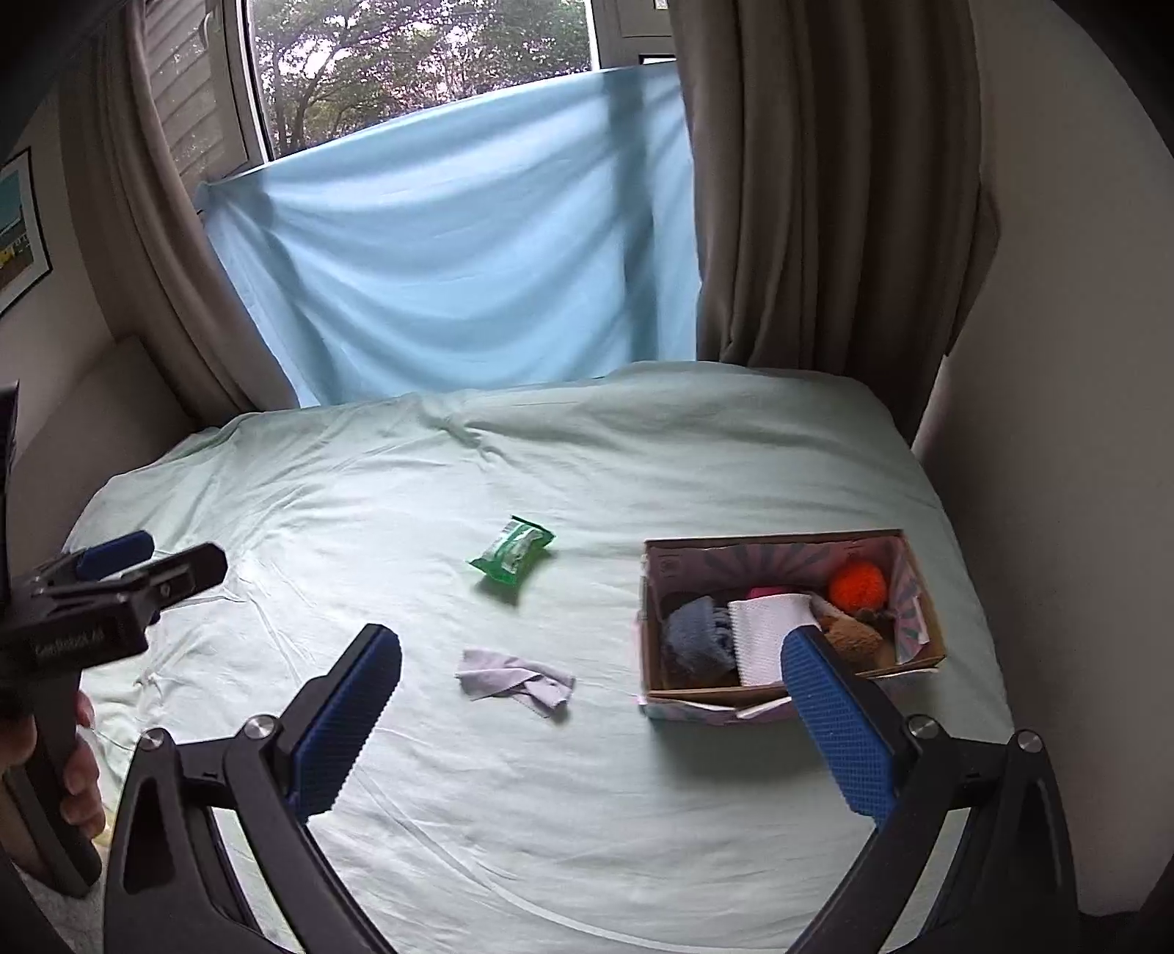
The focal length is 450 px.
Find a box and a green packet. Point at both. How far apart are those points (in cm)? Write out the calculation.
Box: at (920, 587), depth ≈ 36.2 cm
Green packet: at (511, 559), depth ≈ 53.3 cm
Gap across the image ≈ 43.0 cm
Depth gap = 53.3 − 36.2 = 17.1 cm
Total distance = √(gap across the image² + depth gap²) = √(43.0² + 17.1²) = 46.3 cm
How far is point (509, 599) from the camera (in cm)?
53.6
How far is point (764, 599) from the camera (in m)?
0.427
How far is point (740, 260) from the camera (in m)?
0.619
